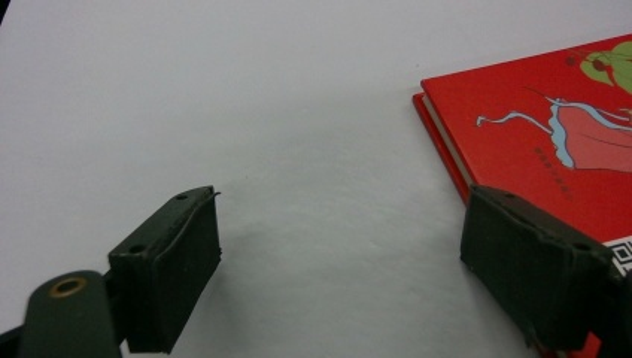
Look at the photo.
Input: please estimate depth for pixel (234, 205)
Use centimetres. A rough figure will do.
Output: 11
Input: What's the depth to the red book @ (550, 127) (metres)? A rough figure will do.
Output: 0.11
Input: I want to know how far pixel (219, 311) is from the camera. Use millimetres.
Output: 98
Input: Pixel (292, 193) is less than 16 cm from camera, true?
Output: yes
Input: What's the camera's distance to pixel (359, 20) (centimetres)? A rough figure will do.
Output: 16
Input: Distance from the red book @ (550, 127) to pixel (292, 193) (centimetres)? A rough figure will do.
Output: 9
